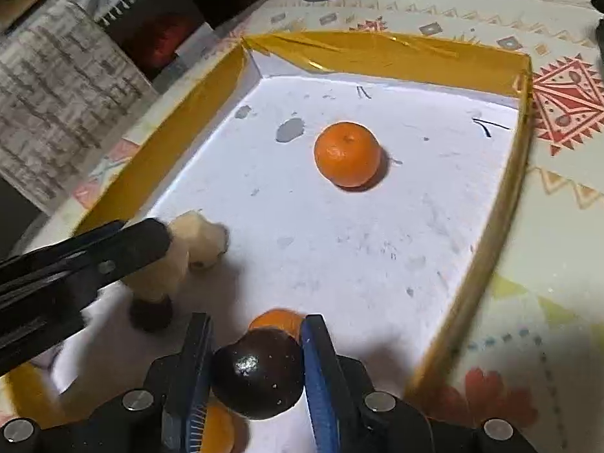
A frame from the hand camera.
In a depth visualization where nearer surfaces are drawn brighter, which would appear brighter, the dark round fruit located at <257, 375> or the orange located at <346, 151>?
Answer: the dark round fruit
For the part of the tray located at <393, 261> to be deleted by the crop, which half of the frame should be trimmed off, left or right?
Answer: right
Which half of the frame is the better place to drop a tool that must not touch the part of the tray located at <393, 261>, left or right?
Answer: left
